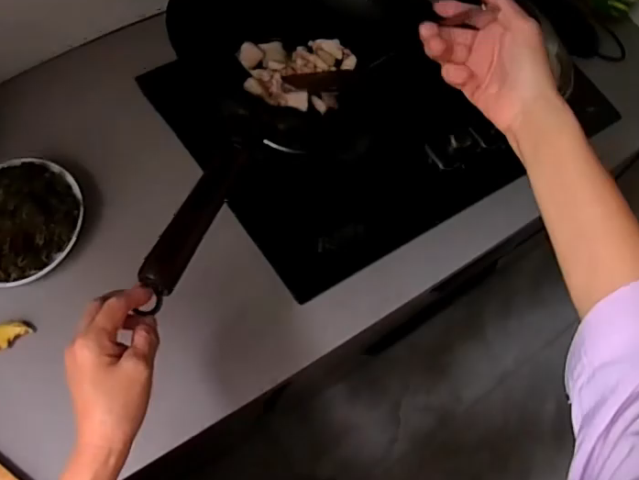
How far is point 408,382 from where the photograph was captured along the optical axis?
1404mm

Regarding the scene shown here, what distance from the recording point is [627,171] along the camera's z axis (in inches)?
50.50

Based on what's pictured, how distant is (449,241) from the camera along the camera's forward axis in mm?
744

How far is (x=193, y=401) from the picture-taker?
0.562 meters

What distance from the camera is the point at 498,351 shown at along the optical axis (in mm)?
1666

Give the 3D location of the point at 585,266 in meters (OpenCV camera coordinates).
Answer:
(0.183, 0.011, 0.359)

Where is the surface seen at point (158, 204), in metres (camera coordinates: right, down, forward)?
(-0.193, -0.047, 0.666)

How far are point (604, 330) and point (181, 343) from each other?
0.425 metres

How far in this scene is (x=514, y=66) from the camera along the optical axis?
38.2cm

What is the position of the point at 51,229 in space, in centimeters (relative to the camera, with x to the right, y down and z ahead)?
(-29.7, -2.0, 58.6)

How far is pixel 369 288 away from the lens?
674 mm

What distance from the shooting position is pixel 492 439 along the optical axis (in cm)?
148.1

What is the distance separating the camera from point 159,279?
444mm
